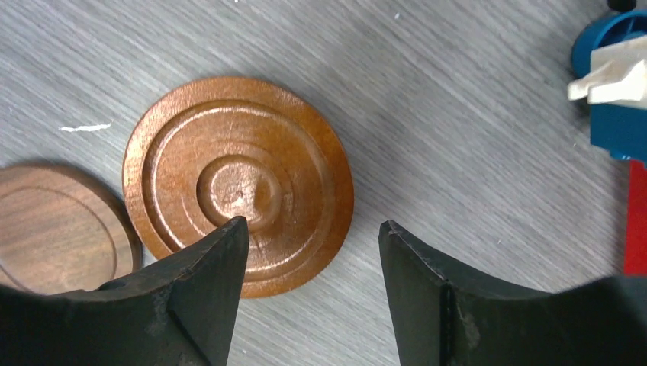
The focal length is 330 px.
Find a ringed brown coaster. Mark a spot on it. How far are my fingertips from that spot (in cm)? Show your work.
Where the fingertips would meet: pixel (312, 227), depth ~ 14.9 cm
Ringed brown coaster: pixel (234, 150), depth ~ 15.2 cm
Forward = object depth - fingertip depth = 15.2 - 14.9 = 0.3 cm
Right of the fingertips ~ -3.6 cm
Down from the fingertips ~ -3.5 cm
Distance = sqrt(forward**2 + right**2 + down**2) = sqrt(0.3**2 + (-3.6)**2 + (-3.5)**2) = 5.0 cm
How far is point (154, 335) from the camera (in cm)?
6.6
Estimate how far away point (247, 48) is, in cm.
14.3
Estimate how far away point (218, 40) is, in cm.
14.3
